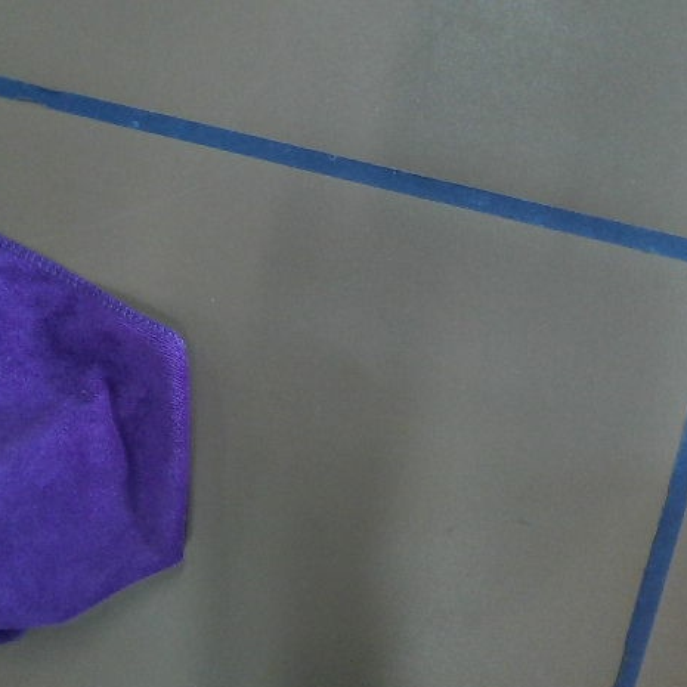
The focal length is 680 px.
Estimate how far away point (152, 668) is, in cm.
33.5
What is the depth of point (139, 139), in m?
0.332
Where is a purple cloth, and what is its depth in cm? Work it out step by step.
Location: (28, 494)
Edge pixels: (24, 629), (30, 251)
Span in the image = sqrt((30 - 24)**2 + (629 - 251)**2) = 378 px
Real span ~ 17.5 cm
Distance from the camera = focal length * real span / span in the image = 680 * 17.5 / 378 = 31.5 cm
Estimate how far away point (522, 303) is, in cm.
31.5
